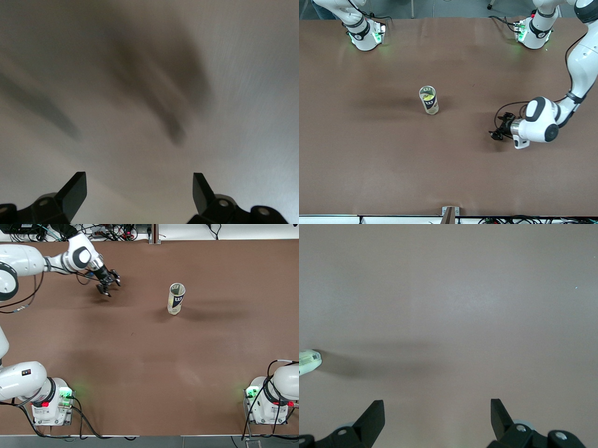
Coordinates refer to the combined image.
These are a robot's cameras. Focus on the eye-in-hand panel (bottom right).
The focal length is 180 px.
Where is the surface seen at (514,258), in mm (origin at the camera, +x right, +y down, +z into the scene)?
(225, -269, 618)

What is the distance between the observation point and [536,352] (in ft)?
2.16

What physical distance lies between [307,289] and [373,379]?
0.37m

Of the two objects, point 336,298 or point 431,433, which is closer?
point 336,298

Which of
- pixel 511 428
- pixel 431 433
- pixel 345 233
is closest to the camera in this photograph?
pixel 511 428

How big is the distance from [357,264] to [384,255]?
3.65 inches

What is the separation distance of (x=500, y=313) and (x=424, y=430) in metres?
0.52

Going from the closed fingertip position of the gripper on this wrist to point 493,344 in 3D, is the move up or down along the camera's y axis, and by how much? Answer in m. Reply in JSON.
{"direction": "up", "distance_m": 0.032}

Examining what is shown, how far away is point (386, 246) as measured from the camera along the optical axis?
1.958ft

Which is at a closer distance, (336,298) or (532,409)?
(336,298)

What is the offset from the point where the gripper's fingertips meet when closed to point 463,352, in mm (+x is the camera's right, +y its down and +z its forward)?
(61, -3, 484)

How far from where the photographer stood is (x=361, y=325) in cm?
62.3

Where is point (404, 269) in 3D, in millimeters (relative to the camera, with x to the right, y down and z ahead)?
(-152, -227, 608)

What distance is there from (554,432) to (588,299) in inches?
28.73

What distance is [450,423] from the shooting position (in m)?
0.68

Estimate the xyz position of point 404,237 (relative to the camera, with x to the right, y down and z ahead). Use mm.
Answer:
(-149, -329, 596)

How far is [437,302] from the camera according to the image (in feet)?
2.05

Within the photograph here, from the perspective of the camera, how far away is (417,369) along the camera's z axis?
64.8 cm

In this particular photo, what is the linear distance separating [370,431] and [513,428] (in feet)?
0.31

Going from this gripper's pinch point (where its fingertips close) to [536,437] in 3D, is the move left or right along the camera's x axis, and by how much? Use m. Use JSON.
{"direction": "right", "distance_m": 0.060}

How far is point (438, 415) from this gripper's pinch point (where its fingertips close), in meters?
0.56

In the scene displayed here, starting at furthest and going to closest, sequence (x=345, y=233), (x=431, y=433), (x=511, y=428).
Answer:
(x=431, y=433), (x=345, y=233), (x=511, y=428)

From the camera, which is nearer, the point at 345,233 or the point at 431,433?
the point at 345,233

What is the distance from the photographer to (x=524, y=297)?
634 millimetres

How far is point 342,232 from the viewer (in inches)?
23.09

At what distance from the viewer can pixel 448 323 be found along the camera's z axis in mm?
634

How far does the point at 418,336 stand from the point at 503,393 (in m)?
0.38
